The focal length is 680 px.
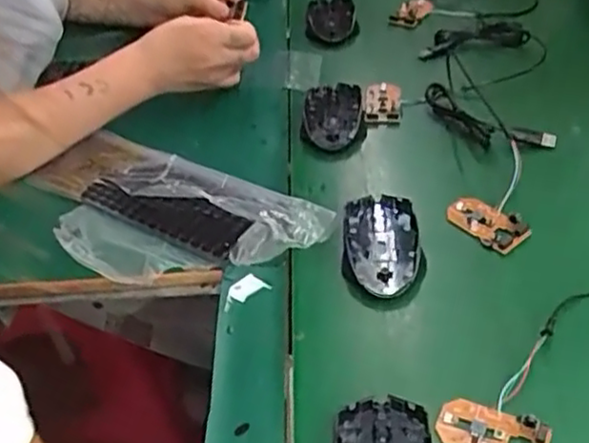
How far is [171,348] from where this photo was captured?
2.175ft

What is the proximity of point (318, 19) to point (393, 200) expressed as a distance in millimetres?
367

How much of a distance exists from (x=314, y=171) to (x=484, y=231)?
177 mm

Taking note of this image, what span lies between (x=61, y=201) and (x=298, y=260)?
235 millimetres

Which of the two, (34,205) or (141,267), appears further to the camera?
(34,205)

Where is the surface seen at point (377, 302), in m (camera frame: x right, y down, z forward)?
(0.065, 0.063, 0.525)

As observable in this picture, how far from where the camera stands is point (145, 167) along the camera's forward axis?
0.650 m

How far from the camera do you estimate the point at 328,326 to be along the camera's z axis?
0.510m

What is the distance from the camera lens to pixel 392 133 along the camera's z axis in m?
0.698

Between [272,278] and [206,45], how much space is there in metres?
0.295

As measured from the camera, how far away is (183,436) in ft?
4.039

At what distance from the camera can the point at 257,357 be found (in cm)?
49.4

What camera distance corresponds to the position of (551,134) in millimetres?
645

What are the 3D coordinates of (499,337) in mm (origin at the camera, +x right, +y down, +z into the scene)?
(147, 83, 478)

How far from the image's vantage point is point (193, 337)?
2.155 ft

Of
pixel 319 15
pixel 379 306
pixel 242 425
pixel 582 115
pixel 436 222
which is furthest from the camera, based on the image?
pixel 319 15

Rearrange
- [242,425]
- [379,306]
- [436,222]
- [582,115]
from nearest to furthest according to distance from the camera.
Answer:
[242,425] < [379,306] < [436,222] < [582,115]

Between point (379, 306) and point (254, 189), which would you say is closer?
point (379, 306)

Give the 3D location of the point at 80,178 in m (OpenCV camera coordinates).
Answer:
(-0.203, -0.041, 0.658)

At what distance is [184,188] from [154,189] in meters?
0.029

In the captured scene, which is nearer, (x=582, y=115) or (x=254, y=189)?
(x=254, y=189)

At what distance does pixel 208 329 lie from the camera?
0.647 meters
